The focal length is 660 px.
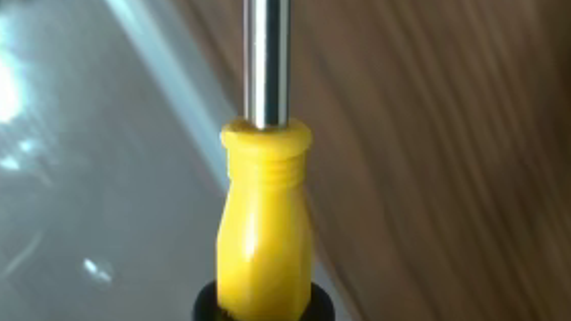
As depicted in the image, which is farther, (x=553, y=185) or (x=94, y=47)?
(x=553, y=185)

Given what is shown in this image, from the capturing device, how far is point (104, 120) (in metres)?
0.24

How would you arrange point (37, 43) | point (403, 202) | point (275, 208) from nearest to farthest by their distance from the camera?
point (275, 208), point (37, 43), point (403, 202)

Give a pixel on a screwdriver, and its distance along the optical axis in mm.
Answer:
(263, 232), 83 mm

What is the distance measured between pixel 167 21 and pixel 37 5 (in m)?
0.05

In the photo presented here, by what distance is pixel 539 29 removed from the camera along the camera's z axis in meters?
0.24

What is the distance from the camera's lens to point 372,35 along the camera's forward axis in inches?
9.31

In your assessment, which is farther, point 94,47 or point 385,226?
point 385,226

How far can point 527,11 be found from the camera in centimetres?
23.6

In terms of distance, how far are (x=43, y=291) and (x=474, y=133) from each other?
0.603 ft

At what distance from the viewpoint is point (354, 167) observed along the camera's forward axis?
10.06 inches

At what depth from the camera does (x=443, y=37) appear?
0.782 feet

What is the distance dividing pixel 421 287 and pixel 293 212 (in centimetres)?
20.6

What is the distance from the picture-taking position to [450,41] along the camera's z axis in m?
0.24

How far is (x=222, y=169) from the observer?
0.830 ft

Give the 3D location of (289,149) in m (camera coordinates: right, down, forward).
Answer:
(0.000, -0.001, 0.082)

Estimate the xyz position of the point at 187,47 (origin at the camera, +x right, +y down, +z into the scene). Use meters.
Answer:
(-0.035, -0.041, 0.235)

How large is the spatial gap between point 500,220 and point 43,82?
0.18 m
